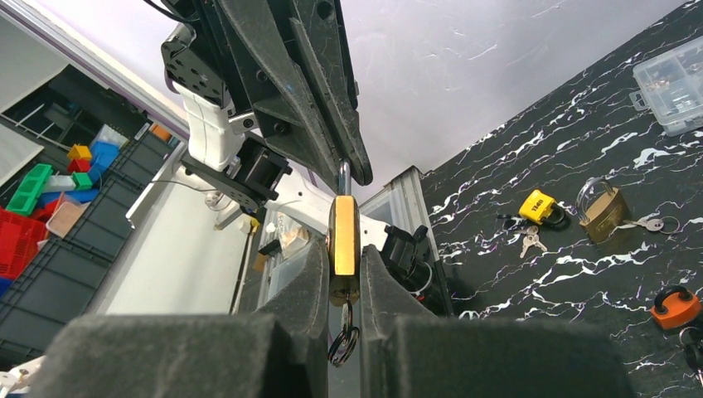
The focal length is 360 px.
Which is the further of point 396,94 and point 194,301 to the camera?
point 194,301

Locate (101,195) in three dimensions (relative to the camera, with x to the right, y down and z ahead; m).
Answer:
(-1.631, -0.048, 2.317)

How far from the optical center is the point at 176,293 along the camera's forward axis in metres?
2.38

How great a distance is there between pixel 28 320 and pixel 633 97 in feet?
7.93

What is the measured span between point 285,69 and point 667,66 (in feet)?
2.07

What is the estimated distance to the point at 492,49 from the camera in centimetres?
70.2

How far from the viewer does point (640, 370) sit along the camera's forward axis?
15.50 inches

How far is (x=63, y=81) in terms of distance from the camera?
86.2 cm

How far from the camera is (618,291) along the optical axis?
45.0 cm

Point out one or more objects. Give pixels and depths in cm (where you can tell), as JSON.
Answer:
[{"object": "clear box", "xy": [670, 84]}, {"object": "key", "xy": [343, 319]}, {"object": "shackle", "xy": [343, 176], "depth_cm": 15.1}]

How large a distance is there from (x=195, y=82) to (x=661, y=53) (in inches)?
28.77

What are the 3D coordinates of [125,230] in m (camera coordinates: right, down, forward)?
(-1.474, 0.184, 2.320)

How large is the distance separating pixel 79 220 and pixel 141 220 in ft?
5.28

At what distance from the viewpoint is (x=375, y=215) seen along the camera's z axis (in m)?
0.90

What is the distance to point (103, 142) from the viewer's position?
261.2 cm

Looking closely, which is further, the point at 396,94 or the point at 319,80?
the point at 396,94

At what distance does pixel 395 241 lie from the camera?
588 mm
